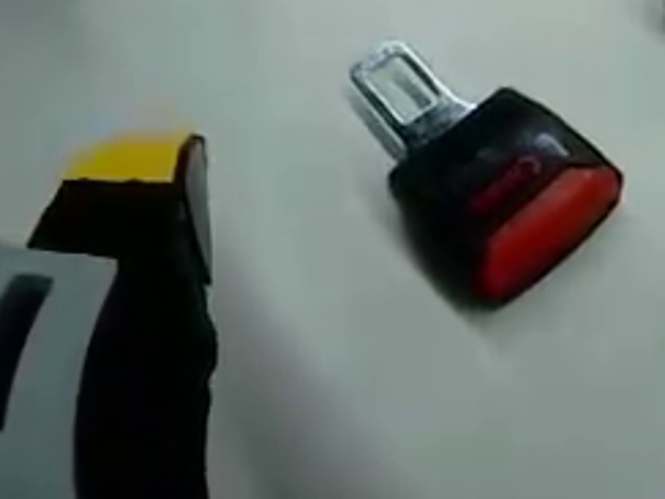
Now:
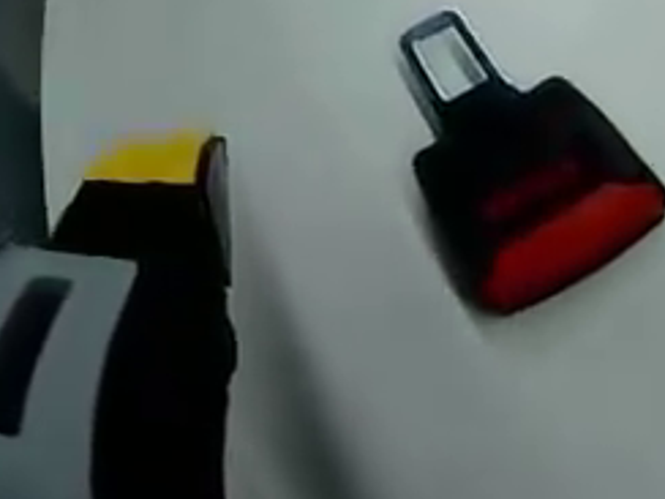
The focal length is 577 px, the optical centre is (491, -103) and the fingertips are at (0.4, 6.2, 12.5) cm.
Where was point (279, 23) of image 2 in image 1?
[223, 67]
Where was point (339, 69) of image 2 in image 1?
[290, 104]
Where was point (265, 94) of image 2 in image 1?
[221, 134]
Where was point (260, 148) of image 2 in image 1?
[225, 184]
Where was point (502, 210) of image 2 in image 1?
[486, 201]
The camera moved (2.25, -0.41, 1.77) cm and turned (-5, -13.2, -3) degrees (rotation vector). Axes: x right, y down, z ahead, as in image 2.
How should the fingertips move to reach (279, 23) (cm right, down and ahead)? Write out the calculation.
Match in image 1: (223, 67)
Lens distortion: too large to triangulate
Estimated depth ≈ 20.2 cm
Right of the camera ≈ -7.9 cm
Down from the camera ≈ 4.7 cm
Offset = (right, down, depth) − fingertips = (-7.9, 4.7, 20.2) − (0.4, 6.2, 12.5) = (-8.3, -1.5, 7.7) cm
Between the fingers? no
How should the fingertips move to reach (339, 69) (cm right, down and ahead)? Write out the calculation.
Match in image 1: (290, 104)
Lens distortion: too large to triangulate
Estimated depth ≈ 18.3 cm
Right of the camera ≈ -5.1 cm
Down from the camera ≈ 5.8 cm
Offset = (right, down, depth) − fingertips = (-5.1, 5.8, 18.3) − (0.4, 6.2, 12.5) = (-5.5, -0.4, 5.8) cm
Between the fingers? no
